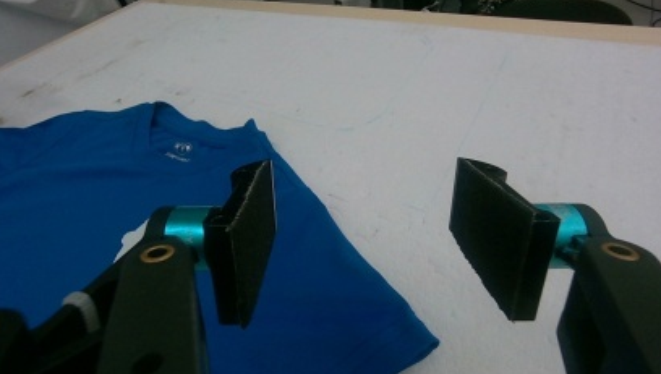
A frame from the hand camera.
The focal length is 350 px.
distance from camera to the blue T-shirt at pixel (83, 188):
294 millimeters.
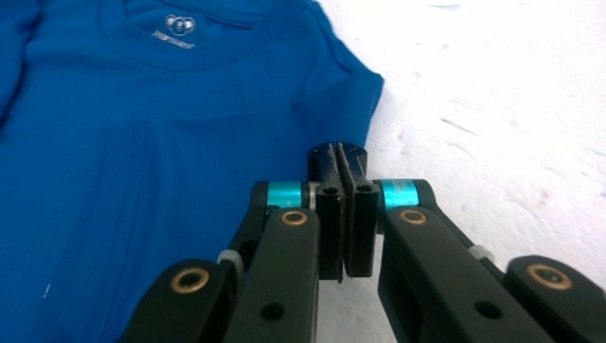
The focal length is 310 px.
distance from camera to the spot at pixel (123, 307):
107 millimeters.
